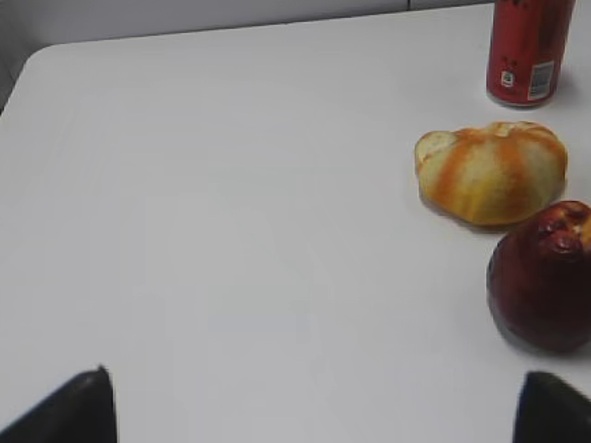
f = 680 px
Query: The apple or the point at (x=48, y=288): which one is farther away from the camera? Tell me briefly.
Result: For the apple versus the point at (x=48, y=288), the deeper object is the point at (x=48, y=288).
